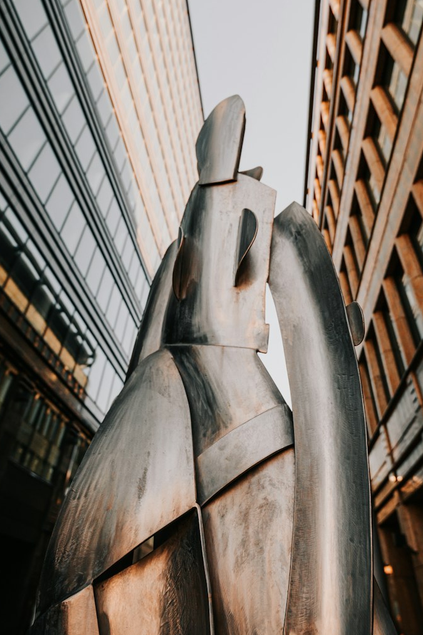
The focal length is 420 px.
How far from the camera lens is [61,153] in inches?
617

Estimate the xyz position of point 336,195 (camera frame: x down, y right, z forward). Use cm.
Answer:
(-539, 555, 1801)

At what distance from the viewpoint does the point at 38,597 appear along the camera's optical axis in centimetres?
117

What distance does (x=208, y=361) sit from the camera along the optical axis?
1.53 metres

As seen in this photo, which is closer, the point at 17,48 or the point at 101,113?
the point at 17,48

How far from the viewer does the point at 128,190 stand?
22226mm

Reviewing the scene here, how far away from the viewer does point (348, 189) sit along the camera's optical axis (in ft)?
49.7

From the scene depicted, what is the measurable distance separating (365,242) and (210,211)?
13.6 m

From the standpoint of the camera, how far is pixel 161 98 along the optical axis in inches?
997

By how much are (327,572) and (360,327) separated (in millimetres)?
871

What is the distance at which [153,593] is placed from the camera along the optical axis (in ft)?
3.66

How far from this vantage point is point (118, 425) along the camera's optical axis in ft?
4.42

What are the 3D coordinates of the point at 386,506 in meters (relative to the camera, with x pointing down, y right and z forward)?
(5.73, 5.40, 13.06)

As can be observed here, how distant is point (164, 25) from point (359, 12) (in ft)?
52.4

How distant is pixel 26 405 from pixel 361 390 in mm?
15711

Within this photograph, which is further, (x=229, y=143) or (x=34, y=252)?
(x=34, y=252)

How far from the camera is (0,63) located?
1235cm

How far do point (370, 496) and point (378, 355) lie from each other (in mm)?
13572

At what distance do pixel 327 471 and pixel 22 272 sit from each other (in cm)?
1490

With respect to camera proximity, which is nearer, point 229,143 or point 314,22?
point 229,143

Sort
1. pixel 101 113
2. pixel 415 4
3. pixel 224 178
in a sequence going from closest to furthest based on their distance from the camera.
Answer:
pixel 224 178 < pixel 415 4 < pixel 101 113

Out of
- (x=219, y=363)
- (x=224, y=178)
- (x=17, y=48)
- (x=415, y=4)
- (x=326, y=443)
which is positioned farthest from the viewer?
(x=17, y=48)

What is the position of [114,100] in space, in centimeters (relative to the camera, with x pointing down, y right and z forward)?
(-1004, -441, 1930)
